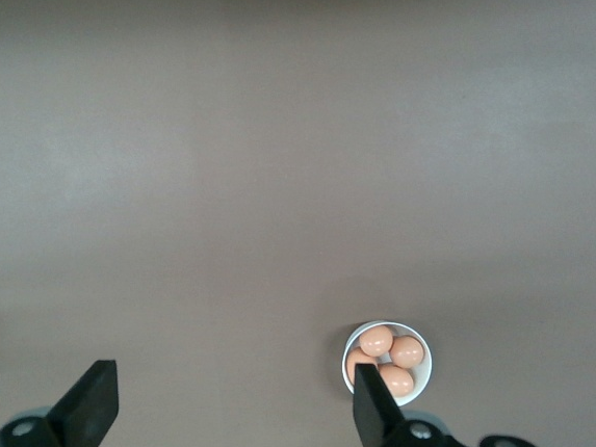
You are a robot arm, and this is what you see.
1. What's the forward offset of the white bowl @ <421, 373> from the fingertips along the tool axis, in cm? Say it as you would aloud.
thirty-four centimetres
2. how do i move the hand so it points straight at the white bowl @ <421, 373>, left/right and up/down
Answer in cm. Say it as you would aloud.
twenty-two centimetres to the right, eighteen centimetres down
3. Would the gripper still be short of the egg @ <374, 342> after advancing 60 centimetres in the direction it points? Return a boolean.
false
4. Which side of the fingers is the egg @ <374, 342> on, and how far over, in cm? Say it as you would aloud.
fifteen centimetres to the right
